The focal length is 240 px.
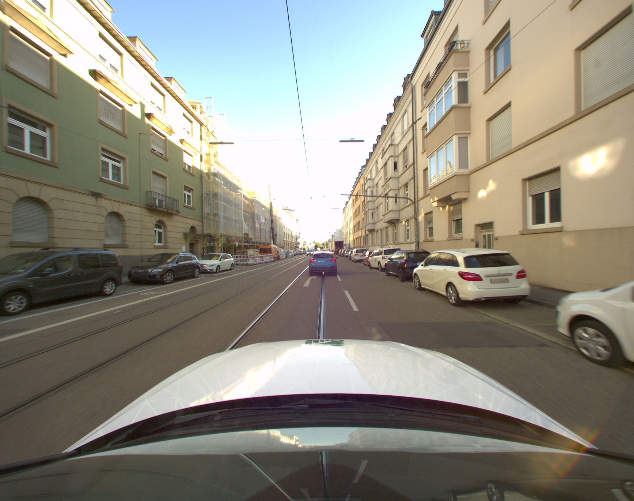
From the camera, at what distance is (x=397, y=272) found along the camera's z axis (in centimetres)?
1209

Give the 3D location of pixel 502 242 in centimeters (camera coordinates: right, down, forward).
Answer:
(773, -29, 1016)

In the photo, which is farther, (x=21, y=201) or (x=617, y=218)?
(x=21, y=201)

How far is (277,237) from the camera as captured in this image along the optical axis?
52.9 meters

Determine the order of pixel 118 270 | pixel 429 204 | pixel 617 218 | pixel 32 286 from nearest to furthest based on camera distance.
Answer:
pixel 617 218
pixel 32 286
pixel 118 270
pixel 429 204

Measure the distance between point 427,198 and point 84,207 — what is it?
20.7m

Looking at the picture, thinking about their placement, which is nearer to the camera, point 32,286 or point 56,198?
point 32,286

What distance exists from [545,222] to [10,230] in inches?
793

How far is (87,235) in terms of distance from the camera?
12.3m

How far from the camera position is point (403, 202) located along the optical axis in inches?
883

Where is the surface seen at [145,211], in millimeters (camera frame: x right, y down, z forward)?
(-12156, -2555, 16365)

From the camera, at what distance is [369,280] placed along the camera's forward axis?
11992 millimetres

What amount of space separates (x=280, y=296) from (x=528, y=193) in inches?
396

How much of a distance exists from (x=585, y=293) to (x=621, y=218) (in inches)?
195

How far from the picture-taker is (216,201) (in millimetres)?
27348

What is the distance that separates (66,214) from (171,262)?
4855 mm

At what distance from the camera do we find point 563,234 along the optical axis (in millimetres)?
7547

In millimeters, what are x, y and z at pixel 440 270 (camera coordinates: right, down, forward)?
(3669, 647, 7309)

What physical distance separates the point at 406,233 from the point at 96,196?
22.3 m

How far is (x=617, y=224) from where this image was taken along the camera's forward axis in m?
6.19

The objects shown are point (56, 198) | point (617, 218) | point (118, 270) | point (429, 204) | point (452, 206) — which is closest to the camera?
point (617, 218)

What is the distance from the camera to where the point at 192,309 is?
21.1 feet
